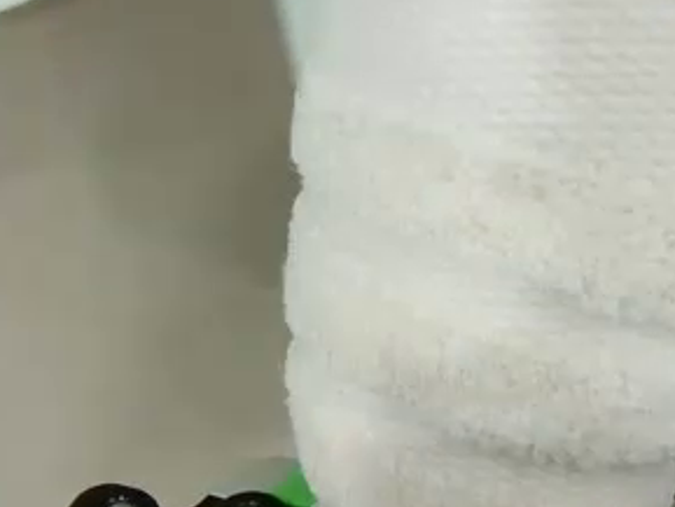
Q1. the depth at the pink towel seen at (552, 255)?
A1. The depth is 7 cm.

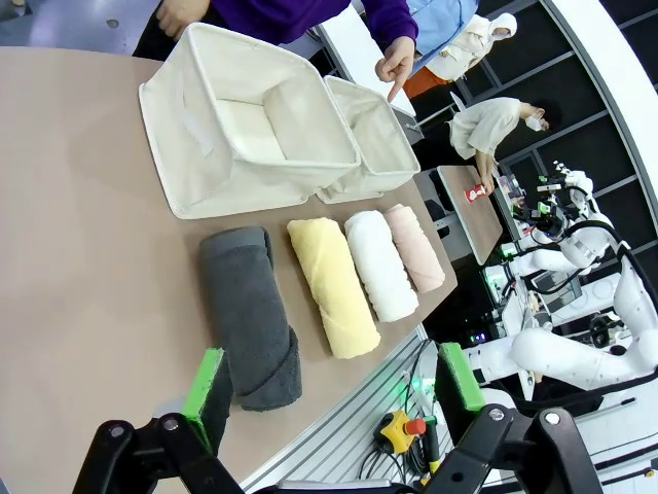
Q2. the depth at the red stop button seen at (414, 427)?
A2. The depth is 76 cm.

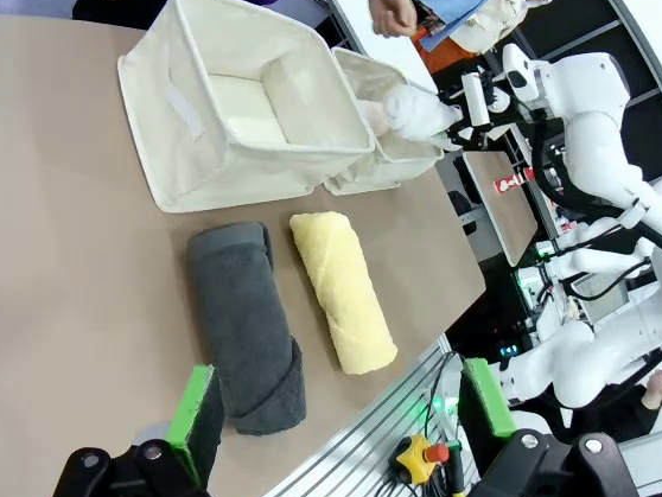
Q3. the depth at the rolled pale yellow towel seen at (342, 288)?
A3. The depth is 54 cm.

